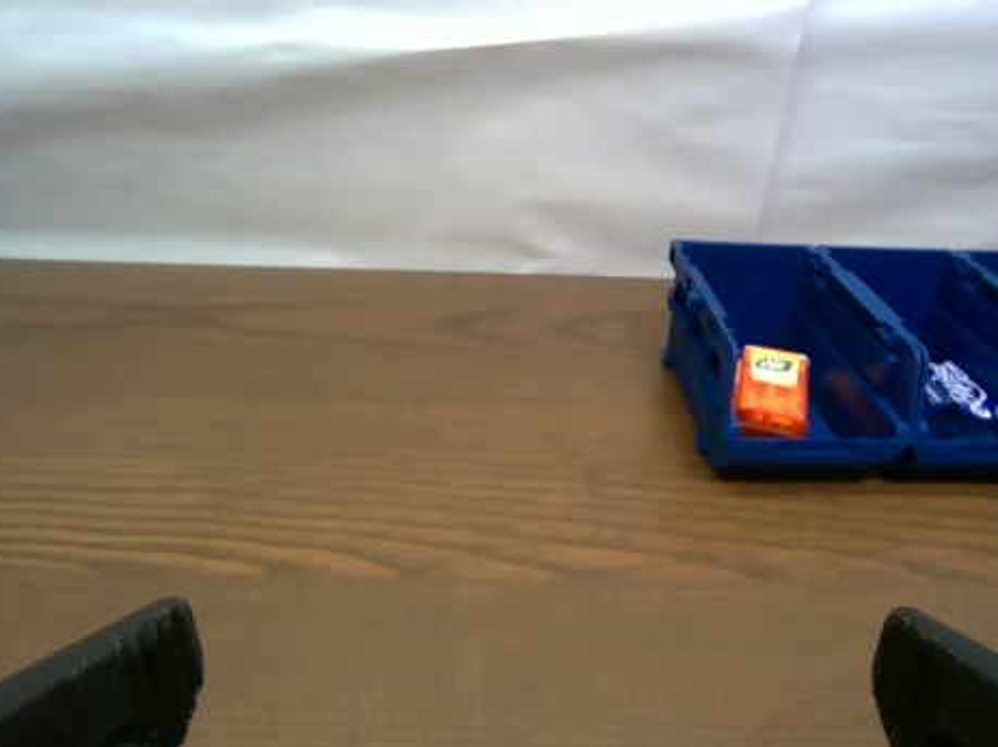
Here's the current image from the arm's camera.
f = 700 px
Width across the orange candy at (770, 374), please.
I'd say 3.9 cm.
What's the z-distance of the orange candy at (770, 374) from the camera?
The orange candy at (770, 374) sits about 39.4 cm away.
